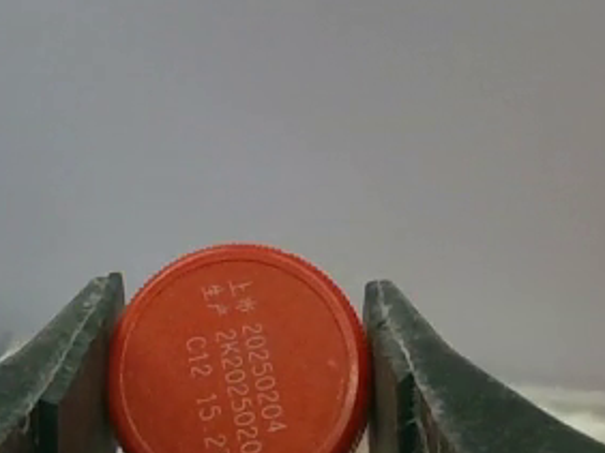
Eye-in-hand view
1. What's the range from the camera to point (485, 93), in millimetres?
688
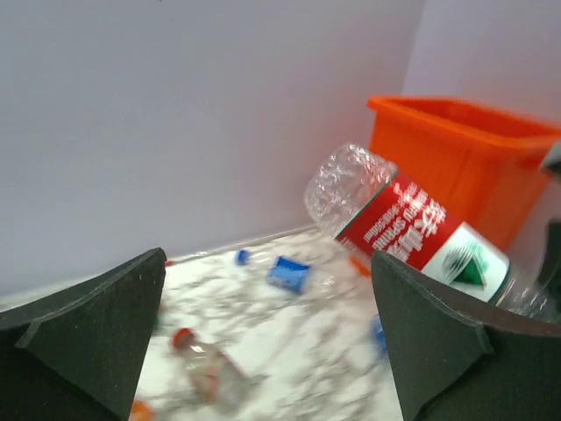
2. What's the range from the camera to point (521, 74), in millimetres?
695
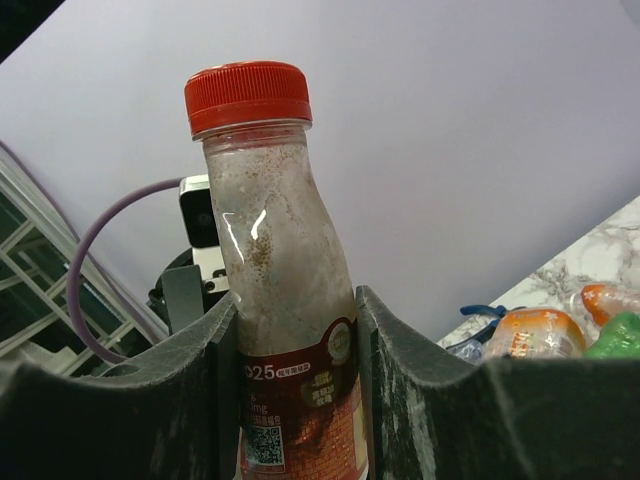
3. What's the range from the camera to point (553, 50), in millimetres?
682
